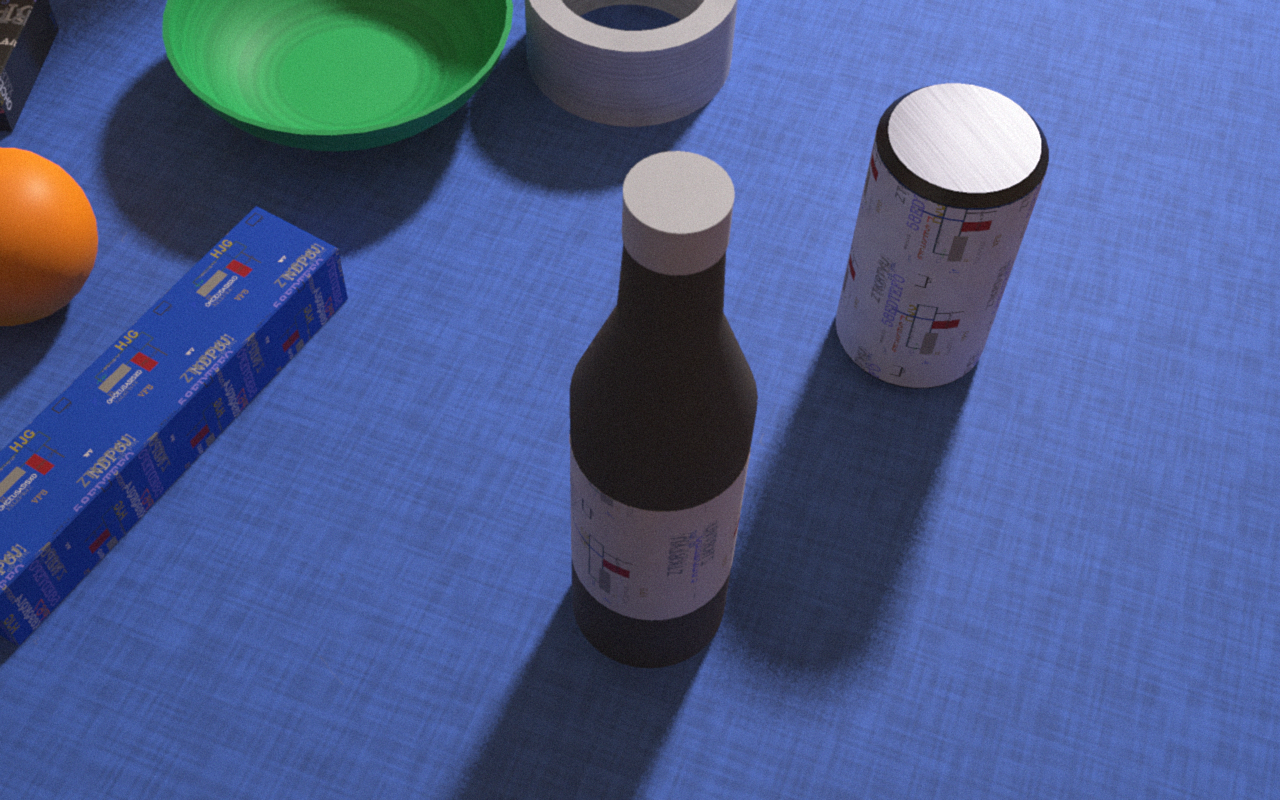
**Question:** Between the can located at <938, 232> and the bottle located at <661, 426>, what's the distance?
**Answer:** Roughly 17.4 cm.

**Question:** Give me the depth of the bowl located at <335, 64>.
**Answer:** Roughly 76.0 cm.

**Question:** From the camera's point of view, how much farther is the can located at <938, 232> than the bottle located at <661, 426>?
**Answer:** Roughly 11.8 cm.

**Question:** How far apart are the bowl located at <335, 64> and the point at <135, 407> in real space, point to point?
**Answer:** Roughly 23.9 cm.

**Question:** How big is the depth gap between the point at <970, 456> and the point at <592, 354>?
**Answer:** Roughly 17.3 cm.

